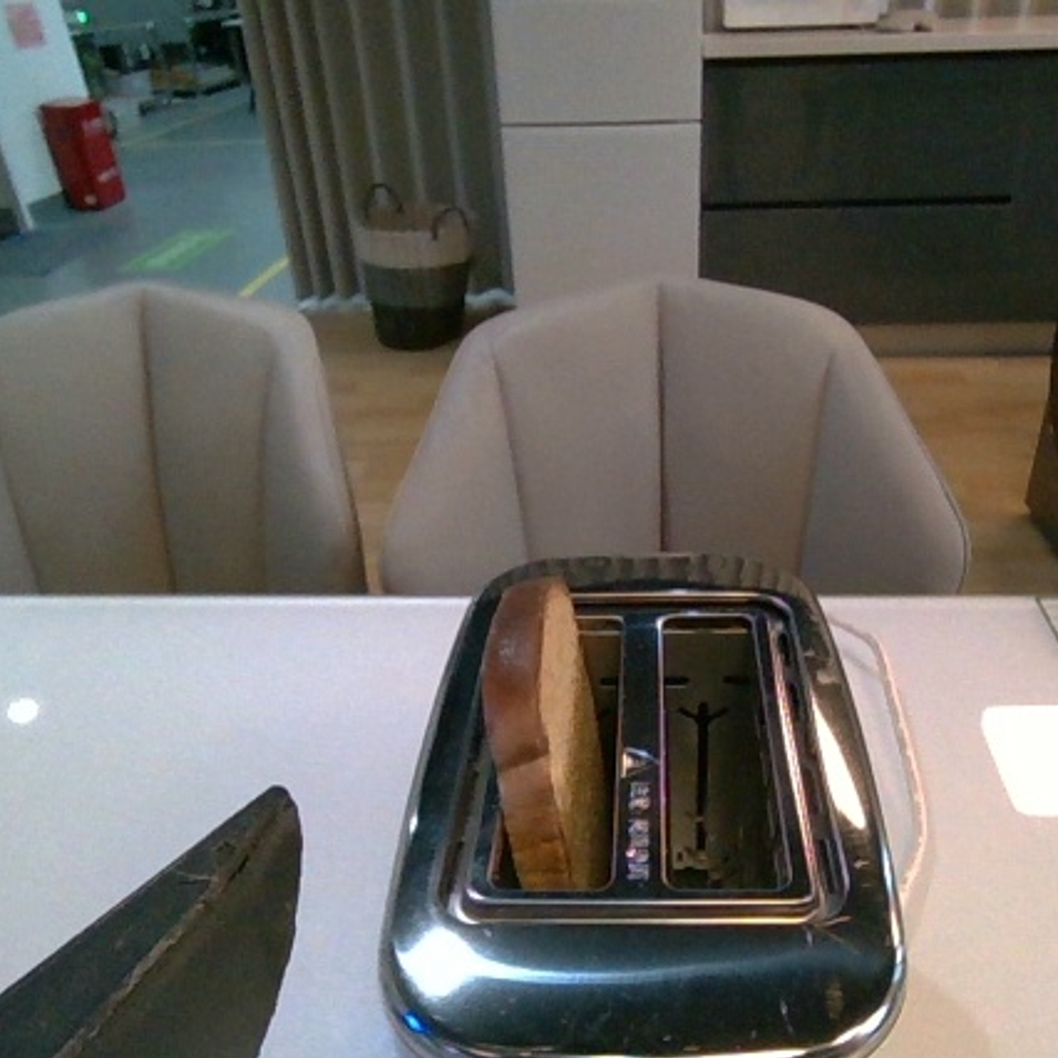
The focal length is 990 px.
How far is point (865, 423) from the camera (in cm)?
86.0
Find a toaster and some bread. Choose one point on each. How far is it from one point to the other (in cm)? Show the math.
Toaster: pixel (669, 1029), depth: about 25.3 cm
Bread: pixel (537, 701), depth: about 30.9 cm
Gap across the image: about 8.8 cm
Depth gap = 30.9 - 25.3 = 5.6 cm
Distance = sqrt(gap across the image^2 + depth gap^2) = sqrt(8.8^2 + 5.6^2) = 10.4 cm
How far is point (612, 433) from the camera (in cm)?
91.1
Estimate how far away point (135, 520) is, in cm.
98.1
